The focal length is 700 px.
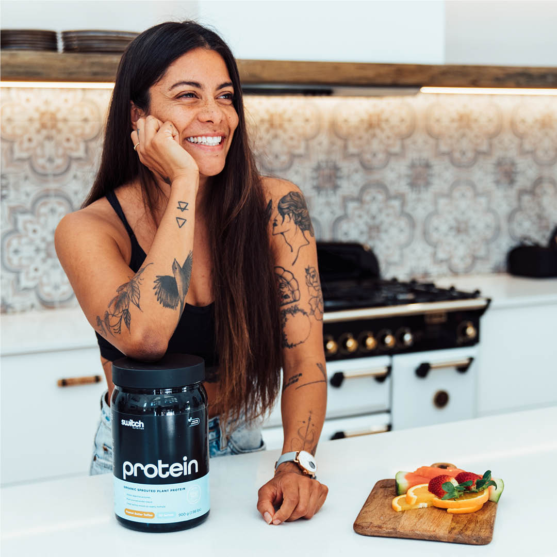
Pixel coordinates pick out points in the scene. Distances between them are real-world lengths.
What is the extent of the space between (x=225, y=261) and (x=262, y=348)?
180 millimetres

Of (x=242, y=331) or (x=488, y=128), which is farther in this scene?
(x=488, y=128)

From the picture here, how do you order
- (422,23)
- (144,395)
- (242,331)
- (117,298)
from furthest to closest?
(422,23) > (242,331) > (117,298) > (144,395)

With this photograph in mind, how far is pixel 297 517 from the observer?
0.92 metres

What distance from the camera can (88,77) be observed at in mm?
2223

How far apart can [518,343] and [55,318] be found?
1754 millimetres

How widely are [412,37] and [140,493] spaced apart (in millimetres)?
2186

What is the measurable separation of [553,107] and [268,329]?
2643 mm

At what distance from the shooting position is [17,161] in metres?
2.64

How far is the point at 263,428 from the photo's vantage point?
236 cm

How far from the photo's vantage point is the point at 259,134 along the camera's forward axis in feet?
9.49

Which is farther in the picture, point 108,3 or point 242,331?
point 108,3

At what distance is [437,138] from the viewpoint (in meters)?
3.21

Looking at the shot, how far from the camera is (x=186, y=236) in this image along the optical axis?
1.11 meters

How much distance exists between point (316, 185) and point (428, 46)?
2.42 ft

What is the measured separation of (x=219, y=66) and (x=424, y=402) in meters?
1.67

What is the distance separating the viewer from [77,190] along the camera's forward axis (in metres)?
2.72

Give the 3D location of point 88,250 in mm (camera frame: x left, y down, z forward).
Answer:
(310, -46, 1147)

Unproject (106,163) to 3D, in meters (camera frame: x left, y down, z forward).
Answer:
(0.33, -0.22, 1.35)

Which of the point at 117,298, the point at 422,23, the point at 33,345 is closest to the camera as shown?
the point at 117,298

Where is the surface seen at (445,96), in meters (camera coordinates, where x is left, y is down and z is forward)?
(-0.76, -0.83, 3.20)

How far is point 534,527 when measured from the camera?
898 mm

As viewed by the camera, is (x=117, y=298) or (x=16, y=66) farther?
(x=16, y=66)
